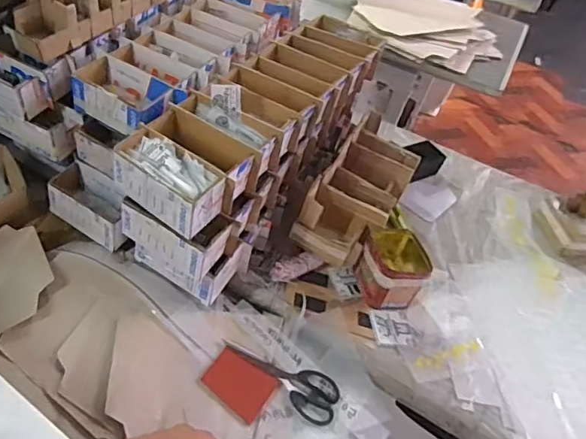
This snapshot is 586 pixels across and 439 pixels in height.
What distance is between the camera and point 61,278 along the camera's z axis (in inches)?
31.01

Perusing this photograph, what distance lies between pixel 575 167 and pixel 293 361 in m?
2.132

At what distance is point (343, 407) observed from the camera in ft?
2.717

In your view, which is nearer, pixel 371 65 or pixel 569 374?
pixel 569 374

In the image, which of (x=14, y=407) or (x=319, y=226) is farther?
(x=319, y=226)

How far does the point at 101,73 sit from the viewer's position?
851 mm

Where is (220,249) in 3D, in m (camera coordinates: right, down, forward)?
(-0.110, 0.044, 0.777)

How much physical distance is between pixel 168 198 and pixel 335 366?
0.368m

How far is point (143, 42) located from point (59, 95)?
0.196 m

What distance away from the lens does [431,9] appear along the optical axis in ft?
4.636

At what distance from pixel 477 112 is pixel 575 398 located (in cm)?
203.2

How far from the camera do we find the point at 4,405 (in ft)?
1.804

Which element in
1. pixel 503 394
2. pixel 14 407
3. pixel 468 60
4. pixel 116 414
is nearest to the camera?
pixel 14 407

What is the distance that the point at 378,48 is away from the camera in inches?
40.77

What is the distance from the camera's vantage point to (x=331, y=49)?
3.339ft

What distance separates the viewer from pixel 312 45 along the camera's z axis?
1017 mm

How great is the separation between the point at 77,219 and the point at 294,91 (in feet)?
1.433

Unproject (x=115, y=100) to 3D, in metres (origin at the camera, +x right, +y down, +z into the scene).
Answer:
(-0.283, -0.188, 0.771)

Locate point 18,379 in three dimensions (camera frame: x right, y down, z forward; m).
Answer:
(-0.379, 0.223, 0.694)

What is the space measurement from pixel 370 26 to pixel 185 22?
49.8 centimetres

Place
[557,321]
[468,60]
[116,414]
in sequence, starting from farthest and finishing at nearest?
1. [468,60]
2. [557,321]
3. [116,414]

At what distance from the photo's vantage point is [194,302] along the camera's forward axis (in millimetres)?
849

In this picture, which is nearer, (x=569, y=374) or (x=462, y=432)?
(x=462, y=432)
